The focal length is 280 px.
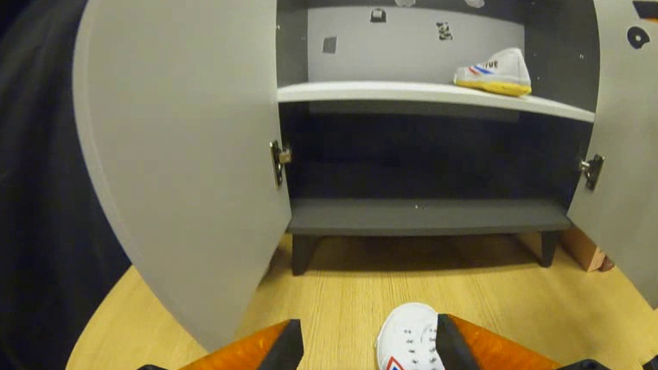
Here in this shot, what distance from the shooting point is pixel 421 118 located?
2.059ft

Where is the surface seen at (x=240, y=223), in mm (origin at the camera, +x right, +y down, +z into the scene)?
(-93, 45, 278)

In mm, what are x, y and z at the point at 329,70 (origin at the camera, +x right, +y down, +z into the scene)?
(-7, -310, 611)

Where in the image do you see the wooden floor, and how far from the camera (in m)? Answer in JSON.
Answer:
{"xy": [348, 298], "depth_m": 0.406}

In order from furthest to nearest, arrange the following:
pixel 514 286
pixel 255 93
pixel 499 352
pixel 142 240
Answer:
pixel 514 286, pixel 255 93, pixel 142 240, pixel 499 352

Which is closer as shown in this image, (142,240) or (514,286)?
(142,240)

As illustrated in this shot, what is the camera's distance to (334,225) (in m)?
0.41

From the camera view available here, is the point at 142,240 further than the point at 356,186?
No

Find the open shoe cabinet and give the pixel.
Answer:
(418, 100)

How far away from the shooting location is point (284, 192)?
15.91 inches

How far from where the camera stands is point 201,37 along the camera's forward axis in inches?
7.10

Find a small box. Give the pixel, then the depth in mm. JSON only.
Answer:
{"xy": [586, 251], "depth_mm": 365}

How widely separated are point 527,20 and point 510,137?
1.225ft

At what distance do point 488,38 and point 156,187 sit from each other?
2.426 feet

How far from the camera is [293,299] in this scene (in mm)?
409

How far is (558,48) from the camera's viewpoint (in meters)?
0.34

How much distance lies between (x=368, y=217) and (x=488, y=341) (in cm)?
33.2

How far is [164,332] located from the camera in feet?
1.12

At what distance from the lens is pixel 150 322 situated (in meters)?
0.36

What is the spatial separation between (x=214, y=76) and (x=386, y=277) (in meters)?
0.42
